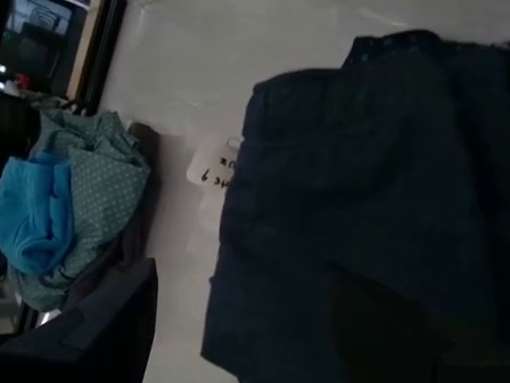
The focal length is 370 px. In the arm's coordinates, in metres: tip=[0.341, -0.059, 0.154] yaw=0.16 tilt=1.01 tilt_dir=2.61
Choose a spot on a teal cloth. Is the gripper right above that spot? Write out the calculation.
Teal cloth: pixel (106, 166)
Going straight down, the gripper lands at: (443, 278)
Error right in the picture ≈ -0.283 m
Error up in the picture ≈ 0.123 m
Picture right, in the arm's axes = (cos(yaw), sin(yaw)) = (cos(0.16), sin(0.16)) = (0.987, 0.159)
Picture up, in the arm's axes = (-sin(yaw), cos(yaw)) = (-0.159, 0.987)
Move = error right × picture right + error up × picture up = -0.283 × (0.987, 0.159) + 0.123 × (-0.159, 0.987) = (-0.299, 0.076) m
Target = tip + move = (0.341, -0.059) + (-0.299, 0.076) = (0.042, 0.017) m
Length of the move = √((-0.299)² + 0.076²) = 0.309 m
Lined up (within 0.02 m)? 0.309 ≥ 0.02, so no
